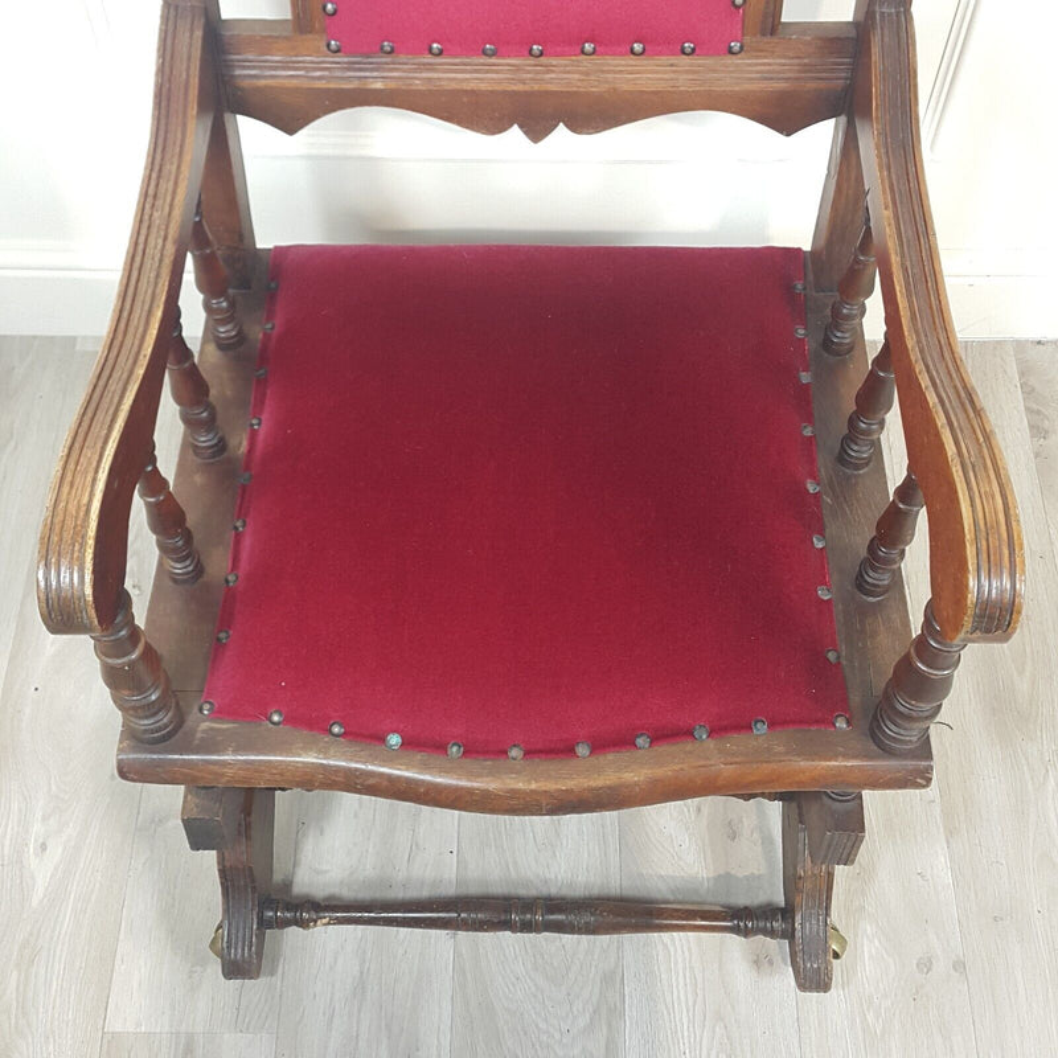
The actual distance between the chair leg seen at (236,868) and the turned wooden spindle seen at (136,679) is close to 0.38 m.
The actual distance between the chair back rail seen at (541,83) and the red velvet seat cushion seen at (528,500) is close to 0.30 m.
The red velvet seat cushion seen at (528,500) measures 0.41 m across.
